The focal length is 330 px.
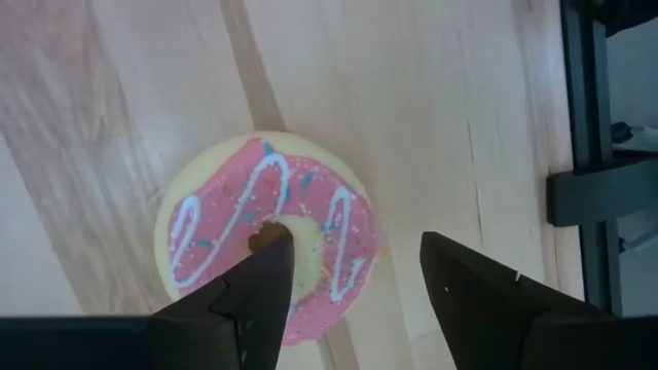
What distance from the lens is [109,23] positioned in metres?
0.118

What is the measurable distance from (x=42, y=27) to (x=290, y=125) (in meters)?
0.092

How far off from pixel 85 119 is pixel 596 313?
15.9 centimetres

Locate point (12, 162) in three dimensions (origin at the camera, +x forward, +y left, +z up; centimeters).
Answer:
(12.1, 11.7, 0.9)

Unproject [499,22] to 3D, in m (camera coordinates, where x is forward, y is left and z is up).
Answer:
(0.141, -0.072, 0.071)

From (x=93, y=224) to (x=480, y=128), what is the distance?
0.546 ft

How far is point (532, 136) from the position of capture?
0.504 ft

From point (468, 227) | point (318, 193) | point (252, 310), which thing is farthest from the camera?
point (468, 227)

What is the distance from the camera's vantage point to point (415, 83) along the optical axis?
140 millimetres

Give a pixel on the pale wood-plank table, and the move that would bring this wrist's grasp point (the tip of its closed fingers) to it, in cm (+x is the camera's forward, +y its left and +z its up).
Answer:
(412, 103), offset (3.2, -2.5, 5.5)

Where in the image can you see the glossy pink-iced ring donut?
(269, 235)

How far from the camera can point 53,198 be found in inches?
4.92

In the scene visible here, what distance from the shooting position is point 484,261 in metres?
0.082

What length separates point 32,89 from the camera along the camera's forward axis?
0.386 ft

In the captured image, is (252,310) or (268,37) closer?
(252,310)

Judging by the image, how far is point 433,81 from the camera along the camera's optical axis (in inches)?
5.56

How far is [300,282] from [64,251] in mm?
97

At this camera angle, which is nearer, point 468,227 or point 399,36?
point 399,36

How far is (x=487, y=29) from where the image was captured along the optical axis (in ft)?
0.463
